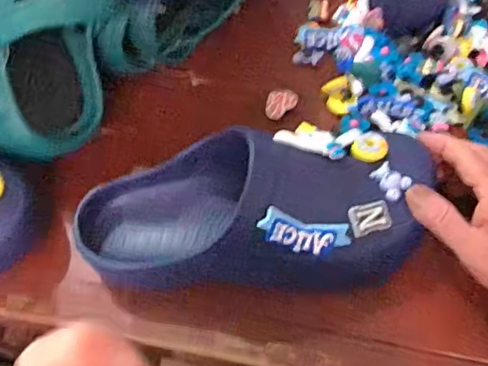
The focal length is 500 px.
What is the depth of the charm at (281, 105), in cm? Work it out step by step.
Edges: (265, 105), (297, 105)
True size ≈ 2.9 cm
Size in the image = 297 − 265 = 32 px
Depth = focal length × true size / size in the image = 500 × 2.9 / 32 = 45.3 cm
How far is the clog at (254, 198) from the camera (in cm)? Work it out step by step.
Edges: (73, 225), (423, 229)
True size ≈ 24.7 cm
Size in the image = √((423 − 73)² + (229 − 225)²) = 350 px
Depth = focal length × true size / size in the image = 500 × 24.7 / 350 = 35.3 cm
